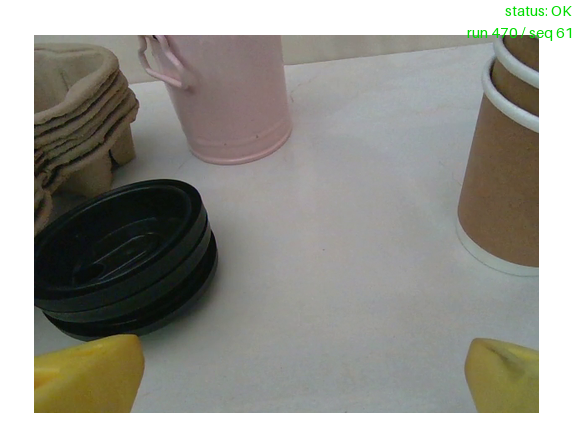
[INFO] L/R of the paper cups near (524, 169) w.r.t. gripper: Right.
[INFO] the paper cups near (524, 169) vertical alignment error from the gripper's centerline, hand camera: 3.7 centimeters up.
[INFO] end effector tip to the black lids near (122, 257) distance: 13.1 centimeters.
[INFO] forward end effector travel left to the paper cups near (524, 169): 6.1 centimeters.
